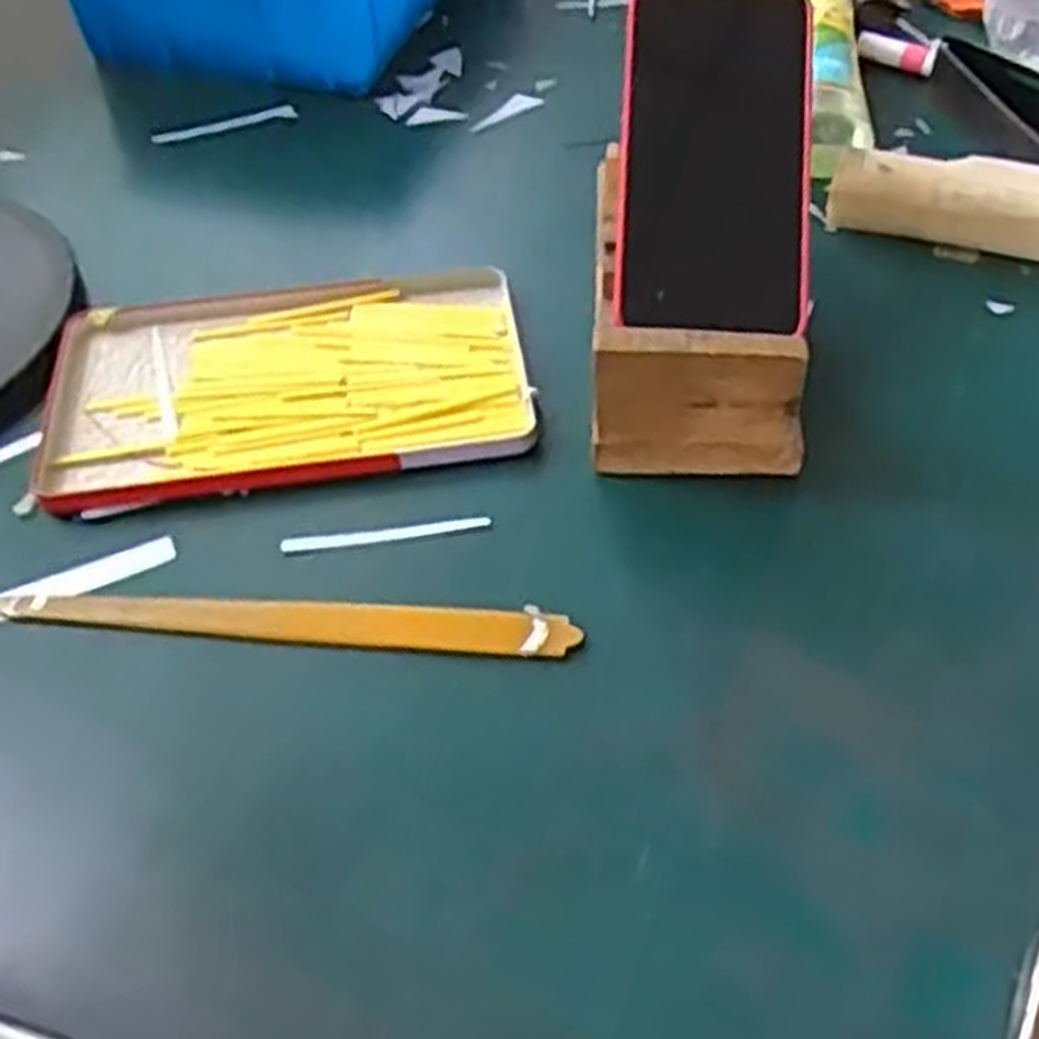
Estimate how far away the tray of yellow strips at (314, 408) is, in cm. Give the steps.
Endpoints: (42, 421), (522, 351)
Real size ≈ 21.4 cm
Size in the image = √((522 - 42)² + (421 - 351)²) = 485 px
Focal length ≈ 1160 px
Distance from the camera = focal length × real size / size in the image = 1160 × 21.4 / 485 = 51.2 cm
